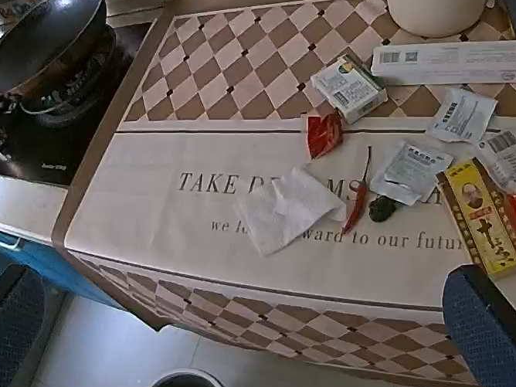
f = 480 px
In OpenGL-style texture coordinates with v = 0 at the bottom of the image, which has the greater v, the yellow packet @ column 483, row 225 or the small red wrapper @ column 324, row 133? The small red wrapper
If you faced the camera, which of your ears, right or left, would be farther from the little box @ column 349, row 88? Right
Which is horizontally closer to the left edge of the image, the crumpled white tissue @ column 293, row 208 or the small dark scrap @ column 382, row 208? The crumpled white tissue
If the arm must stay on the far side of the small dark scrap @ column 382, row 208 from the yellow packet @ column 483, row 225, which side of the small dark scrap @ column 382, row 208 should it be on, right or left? Left
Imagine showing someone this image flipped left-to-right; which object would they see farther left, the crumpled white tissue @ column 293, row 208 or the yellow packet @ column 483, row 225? The yellow packet
